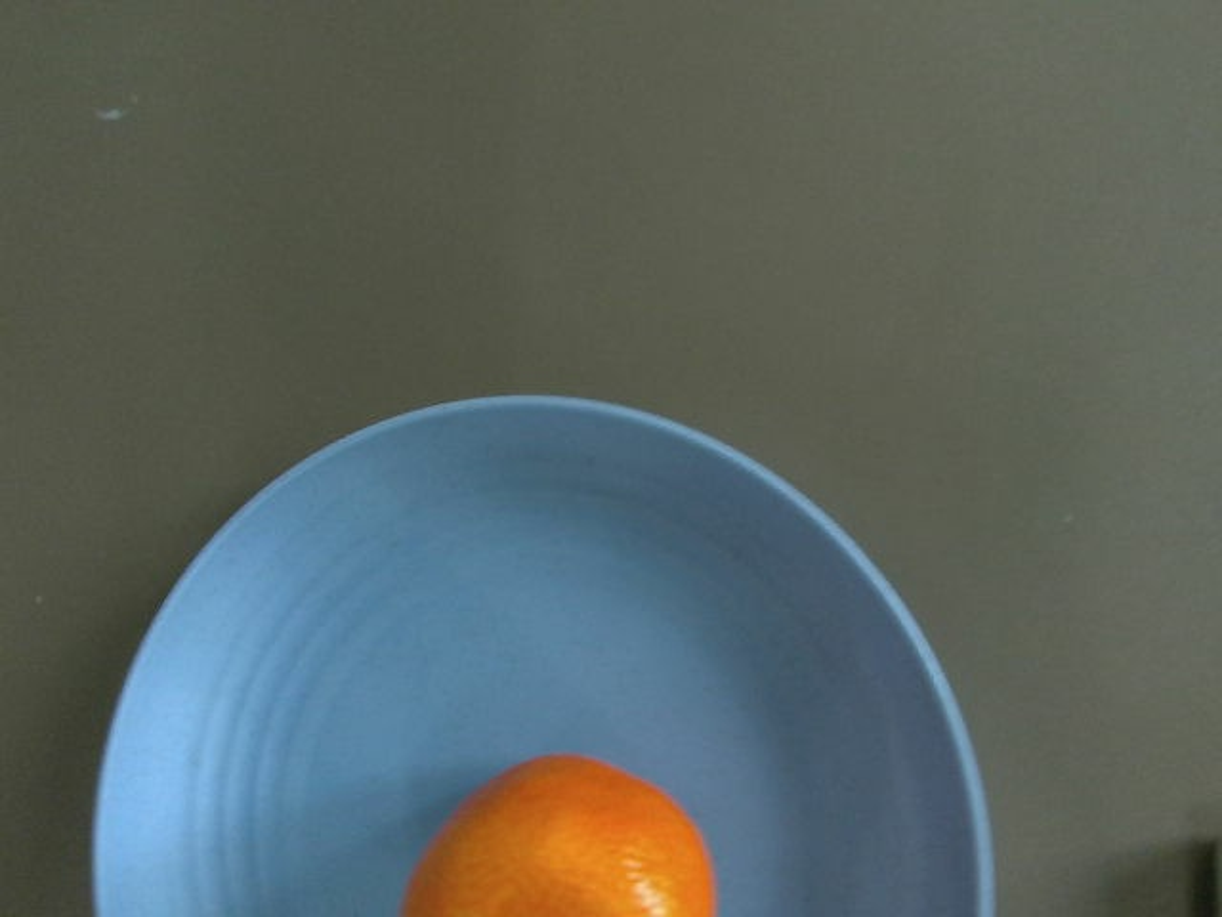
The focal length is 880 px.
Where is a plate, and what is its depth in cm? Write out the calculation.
Location: (489, 583)
Endpoints: (136, 657), (932, 657)
Apparent size = 932 - 136 = 796 px
True size: about 20.2 cm
Depth = focal length * true size / apparent size = 880 * 20.2 / 796 = 22.3 cm
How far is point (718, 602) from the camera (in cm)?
23.1
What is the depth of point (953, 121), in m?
0.235
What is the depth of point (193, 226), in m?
0.275
